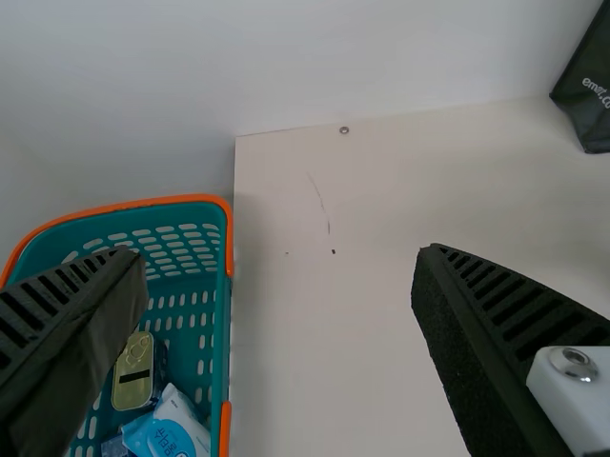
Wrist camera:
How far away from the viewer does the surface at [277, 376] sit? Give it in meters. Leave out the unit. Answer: 0.393
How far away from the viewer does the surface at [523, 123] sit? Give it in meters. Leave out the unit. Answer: 0.535
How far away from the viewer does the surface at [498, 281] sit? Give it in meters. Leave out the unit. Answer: 0.093
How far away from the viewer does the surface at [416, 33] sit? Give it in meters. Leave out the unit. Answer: 0.468
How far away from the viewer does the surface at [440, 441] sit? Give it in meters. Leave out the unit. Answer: 0.345
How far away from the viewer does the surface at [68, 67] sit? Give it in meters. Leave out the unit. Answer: 0.471
